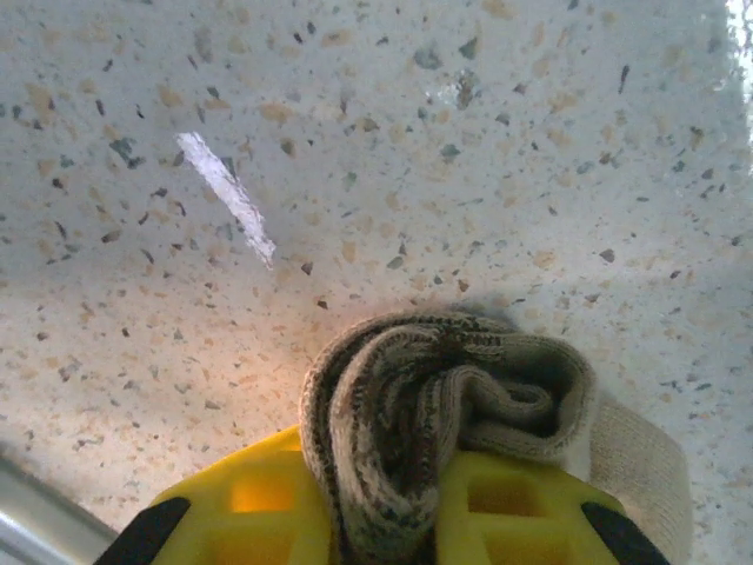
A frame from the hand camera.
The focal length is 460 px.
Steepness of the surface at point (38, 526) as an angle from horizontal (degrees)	0°
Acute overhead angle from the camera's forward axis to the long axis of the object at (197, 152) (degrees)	32°
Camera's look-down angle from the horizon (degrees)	60°
